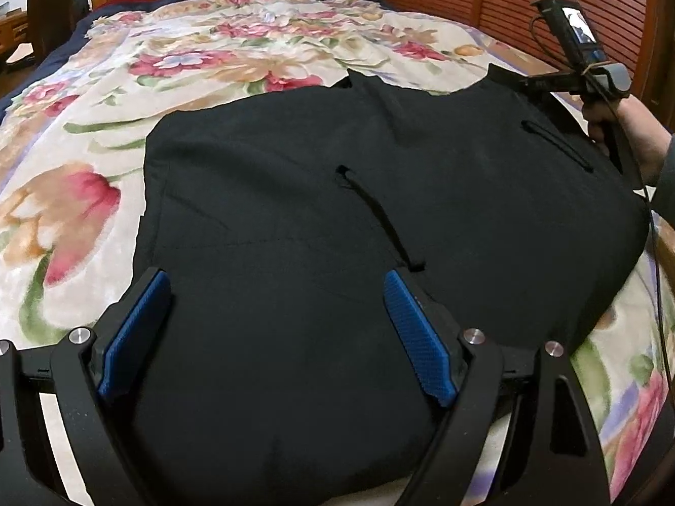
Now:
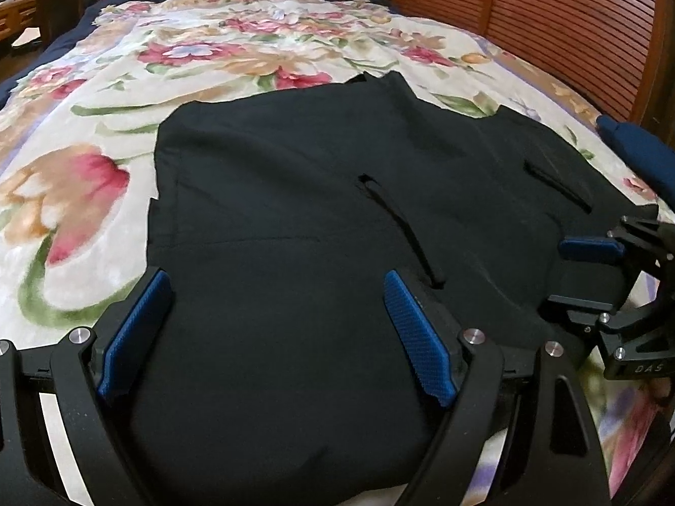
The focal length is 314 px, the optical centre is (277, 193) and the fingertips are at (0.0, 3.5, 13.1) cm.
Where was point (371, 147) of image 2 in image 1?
[356, 148]
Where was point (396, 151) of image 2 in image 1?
[382, 154]
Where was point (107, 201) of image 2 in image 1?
[100, 220]
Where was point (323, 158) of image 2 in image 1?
[309, 162]
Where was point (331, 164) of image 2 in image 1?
[317, 167]
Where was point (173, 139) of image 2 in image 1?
[160, 151]
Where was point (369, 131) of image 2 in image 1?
[355, 135]
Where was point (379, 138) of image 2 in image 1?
[365, 142]
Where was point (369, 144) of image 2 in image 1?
[354, 149]
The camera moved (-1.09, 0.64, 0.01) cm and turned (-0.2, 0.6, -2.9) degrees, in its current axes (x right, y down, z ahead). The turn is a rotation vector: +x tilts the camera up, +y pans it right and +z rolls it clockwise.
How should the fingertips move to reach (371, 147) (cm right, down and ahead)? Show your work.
Match in image 1: (356, 148)
Lens distortion: too large to triangulate
Estimated depth ≈ 21.7 cm
Right of the camera ≈ 6.8 cm
Down from the camera ≈ -3.3 cm
Offset = (right, down, depth) - fingertips = (6.8, -3.3, 21.7) - (0.0, 3.5, 13.1) = (6.8, -6.8, 8.6) cm
Between the fingers? no
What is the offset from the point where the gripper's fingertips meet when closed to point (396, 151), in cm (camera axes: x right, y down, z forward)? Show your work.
Match in image 1: (382, 154)
Lens distortion: too large to triangulate
Estimated depth ≈ 21.5 cm
Right of the camera ≈ 8.7 cm
Down from the camera ≈ -3.0 cm
Offset = (right, down, depth) - fingertips = (8.7, -3.0, 21.5) - (0.0, 3.5, 13.1) = (8.7, -6.5, 8.4) cm
Between the fingers? no
